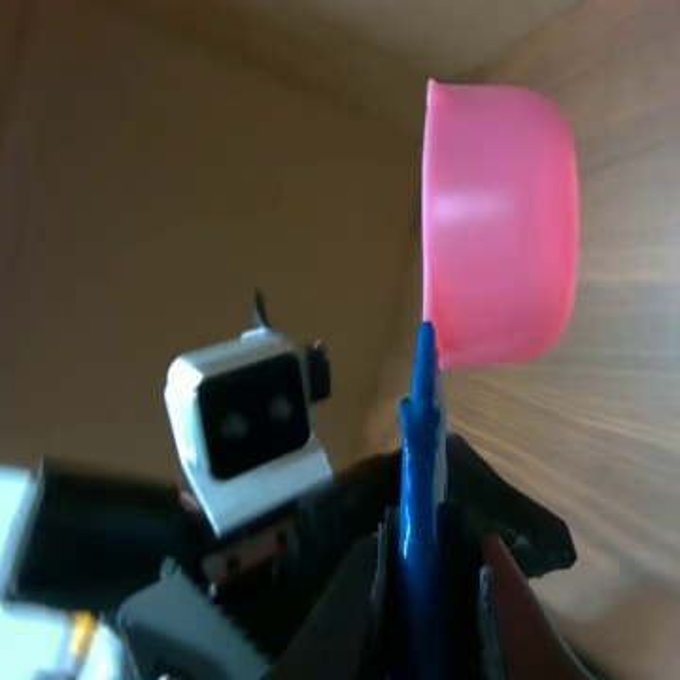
Edge to edge, the pink scoop spans 3.3 cm.
End to end, the pink scoop spans about 6.1 cm.
